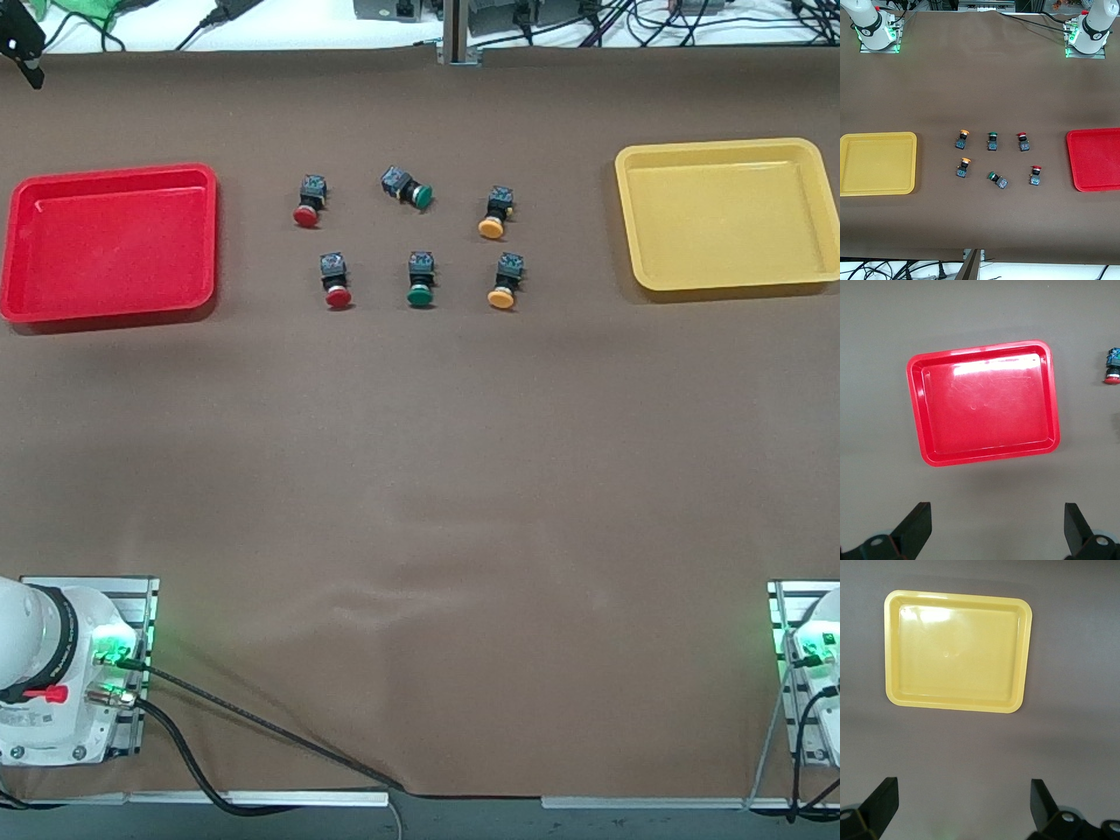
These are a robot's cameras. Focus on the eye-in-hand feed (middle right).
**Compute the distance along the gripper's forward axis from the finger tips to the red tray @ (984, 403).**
0.389m along the approach axis.

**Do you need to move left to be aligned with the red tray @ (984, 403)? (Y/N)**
Y

